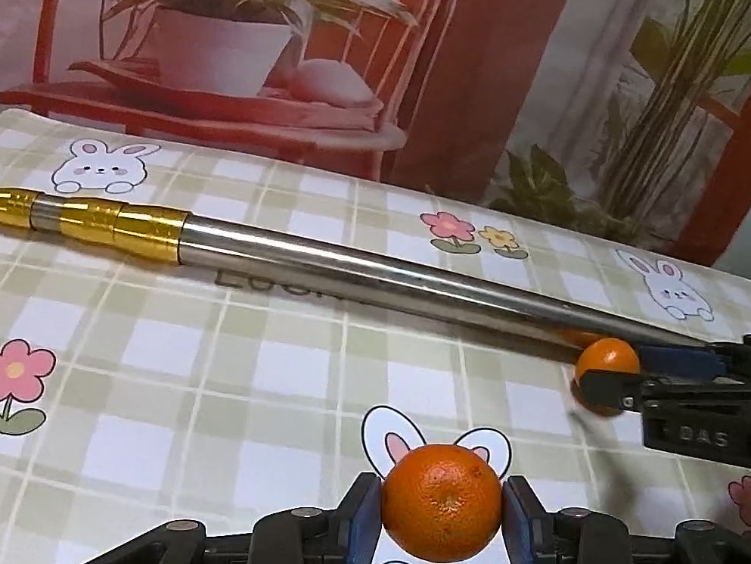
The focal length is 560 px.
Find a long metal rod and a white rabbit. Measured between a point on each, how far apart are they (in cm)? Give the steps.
Long metal rod: pixel (169, 235), depth ≈ 27.1 cm
White rabbit: pixel (94, 167), depth ≈ 33.0 cm
Difference across the image ≈ 12.2 cm
Depth difference = 33.0 - 27.1 = 5.9 cm
Straight-line distance = √(difference across the image² + depth difference²) = √(12.2² + 5.9²) = 13.6 cm
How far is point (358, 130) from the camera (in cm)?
57.6
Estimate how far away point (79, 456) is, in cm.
19.4
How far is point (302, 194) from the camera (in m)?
0.381
